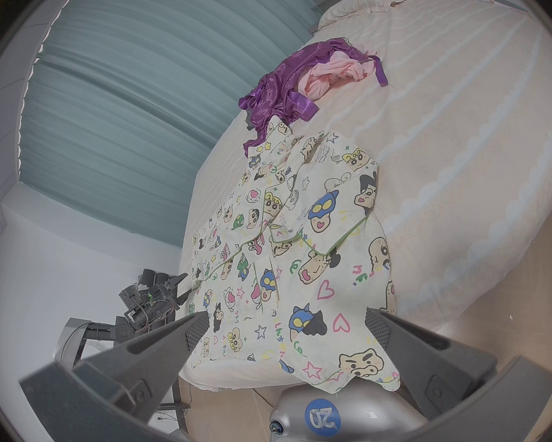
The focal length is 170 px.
Of the spot at (x=403, y=136) and the spot at (x=224, y=185), nearest the camera position is the spot at (x=403, y=136).
Along the camera's viewing axis, the spot at (x=310, y=367) is 15.6 cm out.
The photo places the spot at (x=376, y=190) at a depth of 18.2 cm.
The spot at (x=429, y=169) appears at a camera distance of 13.8 cm.
The distance from the camera to the spot at (x=153, y=238) is 206.4 cm.
The spot at (x=429, y=169) and the spot at (x=310, y=367) are 26.9 cm apart.
The distance between the lens and the spot at (x=209, y=308) is 36.8 cm.
